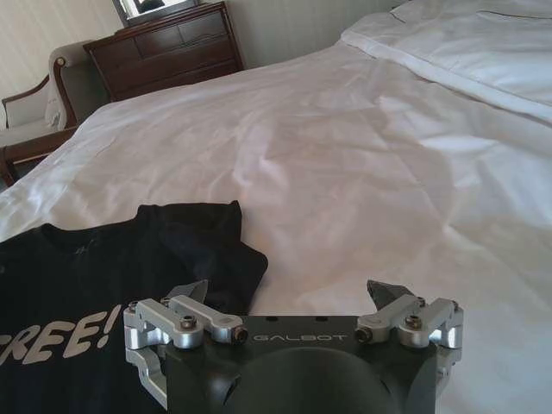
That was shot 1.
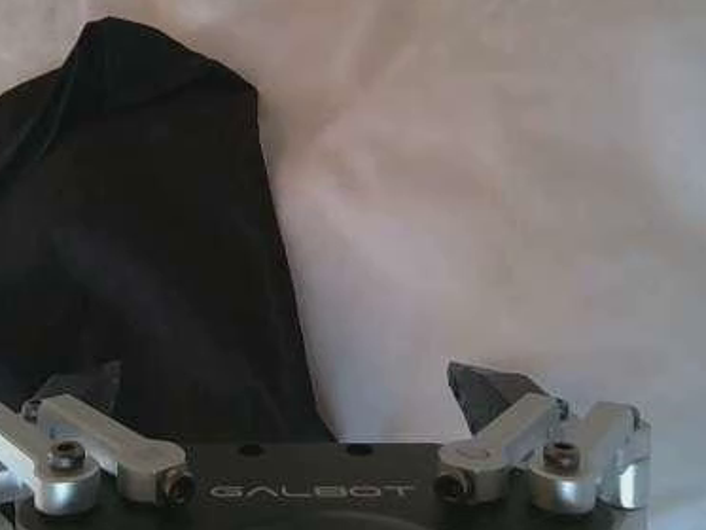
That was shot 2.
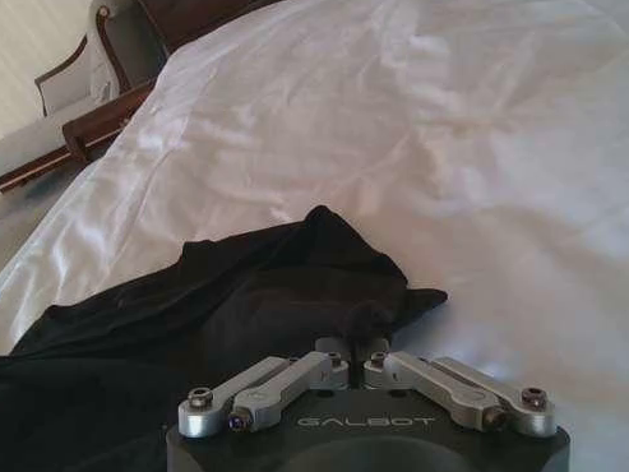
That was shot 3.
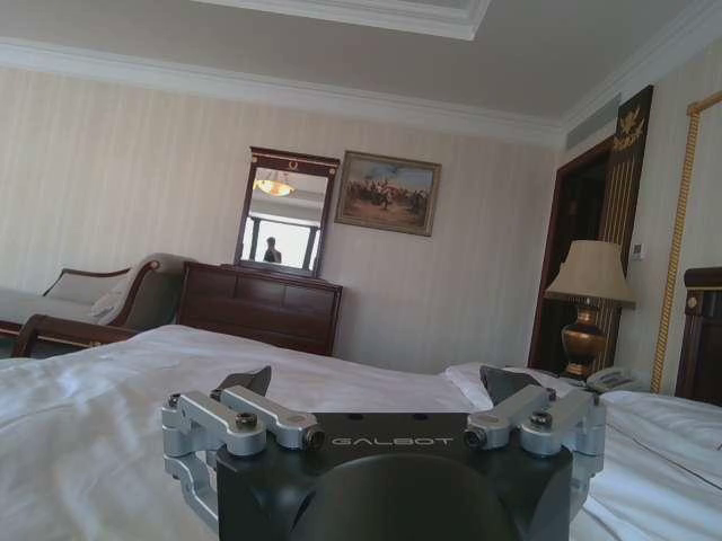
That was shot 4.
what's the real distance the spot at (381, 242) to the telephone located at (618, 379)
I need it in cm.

205.5 cm

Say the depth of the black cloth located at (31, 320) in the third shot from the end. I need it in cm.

34.8 cm

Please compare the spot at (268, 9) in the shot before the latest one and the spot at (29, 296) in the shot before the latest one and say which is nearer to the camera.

The spot at (29, 296) in the shot before the latest one

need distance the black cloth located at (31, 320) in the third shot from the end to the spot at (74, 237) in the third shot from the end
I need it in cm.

4.6 cm

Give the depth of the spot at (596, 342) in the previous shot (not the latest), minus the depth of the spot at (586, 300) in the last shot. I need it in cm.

-203.7 cm

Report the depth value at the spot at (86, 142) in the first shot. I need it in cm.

101.6 cm

